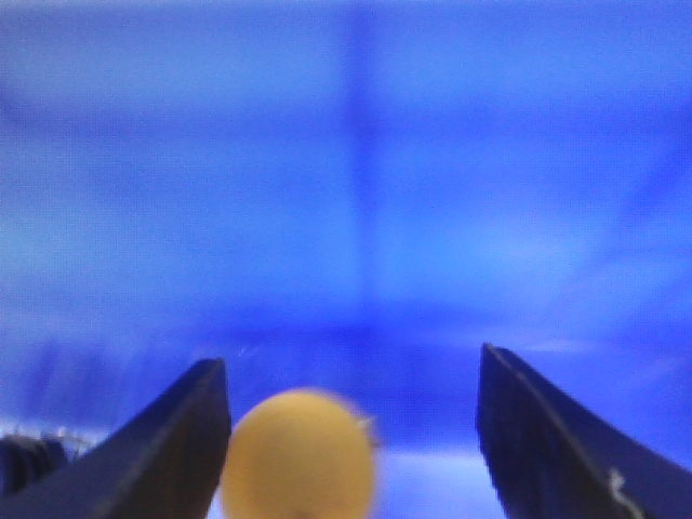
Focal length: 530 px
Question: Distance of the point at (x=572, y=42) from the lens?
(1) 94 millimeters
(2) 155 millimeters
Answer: (1)

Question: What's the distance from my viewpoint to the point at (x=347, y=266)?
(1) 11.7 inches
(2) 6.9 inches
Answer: (2)

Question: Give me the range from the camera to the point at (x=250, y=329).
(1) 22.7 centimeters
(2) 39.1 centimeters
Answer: (1)

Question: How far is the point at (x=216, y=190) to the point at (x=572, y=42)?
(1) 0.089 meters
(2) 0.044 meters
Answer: (1)

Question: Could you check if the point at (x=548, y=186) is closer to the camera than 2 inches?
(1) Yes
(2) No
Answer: (2)

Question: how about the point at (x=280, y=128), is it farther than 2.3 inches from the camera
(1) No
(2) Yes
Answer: (2)

